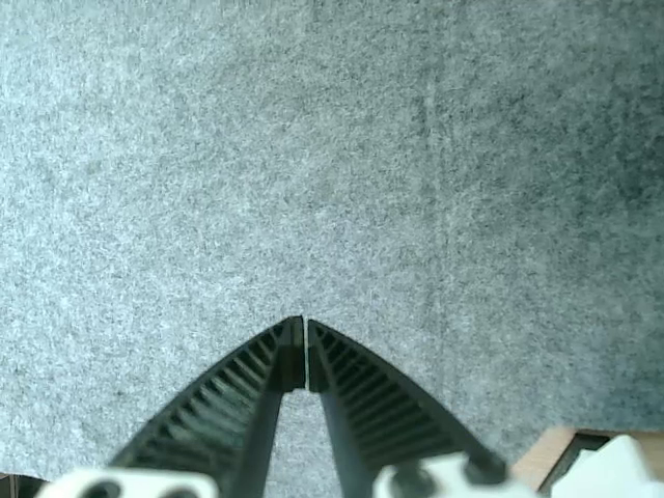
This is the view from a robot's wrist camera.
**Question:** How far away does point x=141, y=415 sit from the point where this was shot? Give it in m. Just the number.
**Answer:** 0.319

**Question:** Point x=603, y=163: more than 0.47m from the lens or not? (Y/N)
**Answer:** N

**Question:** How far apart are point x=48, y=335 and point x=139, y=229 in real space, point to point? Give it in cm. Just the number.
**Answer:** 12.2

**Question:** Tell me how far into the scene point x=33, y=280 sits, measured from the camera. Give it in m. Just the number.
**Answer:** 0.357

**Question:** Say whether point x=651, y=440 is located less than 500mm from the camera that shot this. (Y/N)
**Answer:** Y

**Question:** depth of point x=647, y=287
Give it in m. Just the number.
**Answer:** 0.201

